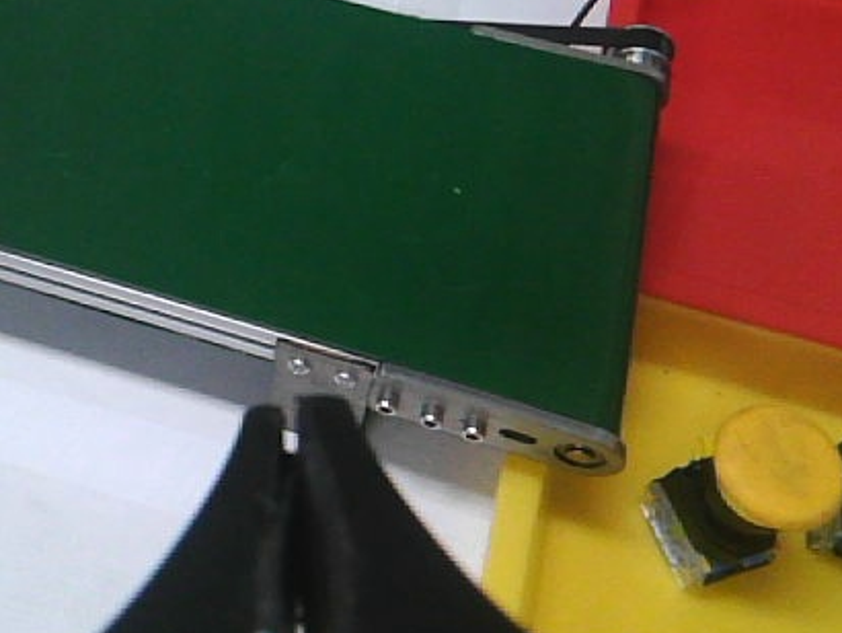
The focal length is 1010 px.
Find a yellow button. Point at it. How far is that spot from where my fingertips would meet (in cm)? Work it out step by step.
Where the fingertips would meet: pixel (313, 484), depth ≈ 11.7 cm
Yellow button: pixel (779, 467), depth ≈ 30.4 cm
Ahead = object depth - fingertip depth = 30.4 - 11.7 = 18.7 cm
Right of the fingertips ≈ 14.4 cm
Down from the fingertips ≈ 4.6 cm
Total distance = √(ahead² + right² + down²) = √(18.7² + 14.4² + 4.6²) = 24.0 cm
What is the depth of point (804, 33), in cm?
50.1
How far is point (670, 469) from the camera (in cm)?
37.8
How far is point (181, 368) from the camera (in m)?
0.394
